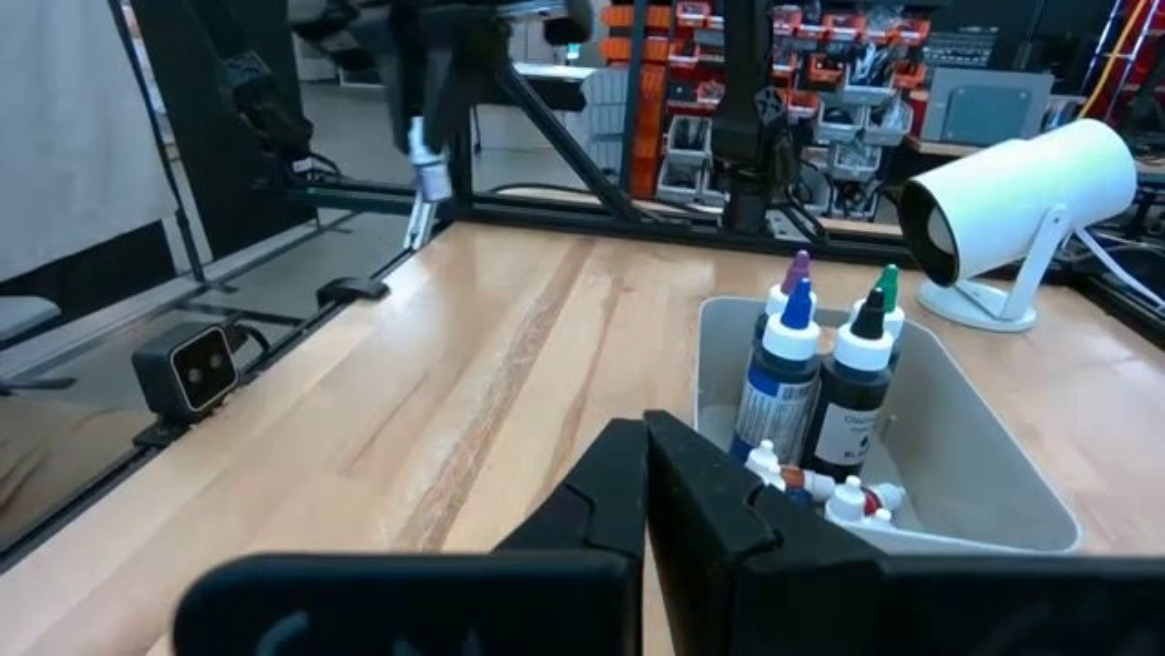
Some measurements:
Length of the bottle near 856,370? It's about 11 centimetres long.
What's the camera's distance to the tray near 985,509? It's about 27 centimetres away.
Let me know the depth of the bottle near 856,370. I'd estimate 31 centimetres.
